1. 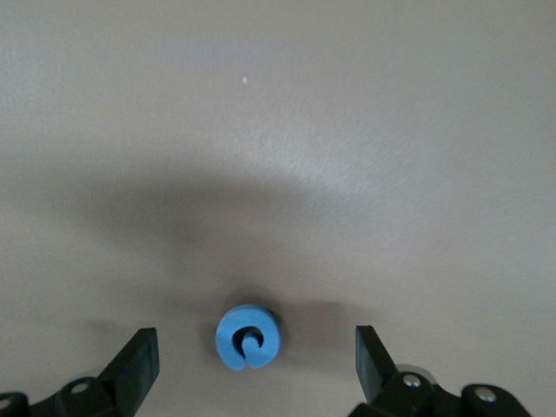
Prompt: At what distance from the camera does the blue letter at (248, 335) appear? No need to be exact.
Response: about 0.16m

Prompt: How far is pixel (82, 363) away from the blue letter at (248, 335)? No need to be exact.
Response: about 0.08m

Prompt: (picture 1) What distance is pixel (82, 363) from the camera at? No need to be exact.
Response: about 0.16m

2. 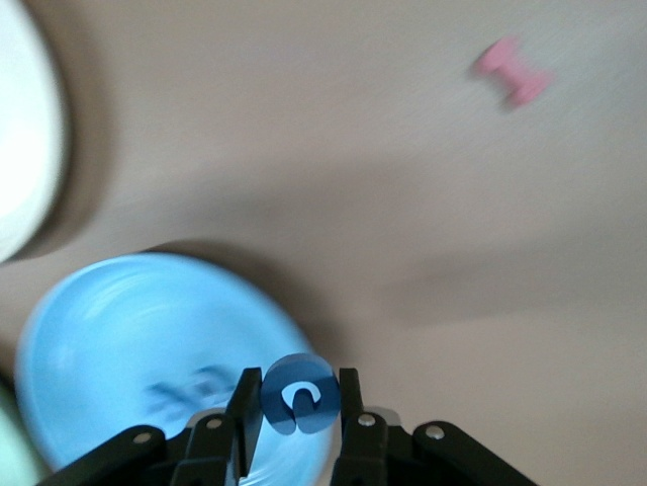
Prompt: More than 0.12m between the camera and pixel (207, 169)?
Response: yes

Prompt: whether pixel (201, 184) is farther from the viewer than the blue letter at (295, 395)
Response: yes

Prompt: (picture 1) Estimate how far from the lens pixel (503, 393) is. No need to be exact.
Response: about 0.09m

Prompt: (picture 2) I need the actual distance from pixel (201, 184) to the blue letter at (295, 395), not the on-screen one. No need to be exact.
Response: about 0.13m

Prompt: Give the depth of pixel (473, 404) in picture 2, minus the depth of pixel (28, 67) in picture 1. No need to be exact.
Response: 0.08m

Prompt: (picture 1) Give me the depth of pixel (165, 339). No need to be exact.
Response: about 0.17m

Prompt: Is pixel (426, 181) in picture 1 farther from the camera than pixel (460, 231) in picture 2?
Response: no

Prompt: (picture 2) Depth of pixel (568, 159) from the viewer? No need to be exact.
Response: about 0.19m

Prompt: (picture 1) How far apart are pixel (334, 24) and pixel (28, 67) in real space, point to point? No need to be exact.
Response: about 0.14m

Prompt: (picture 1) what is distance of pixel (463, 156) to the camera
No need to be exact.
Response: about 0.17m

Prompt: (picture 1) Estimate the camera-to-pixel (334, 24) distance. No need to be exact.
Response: about 0.16m

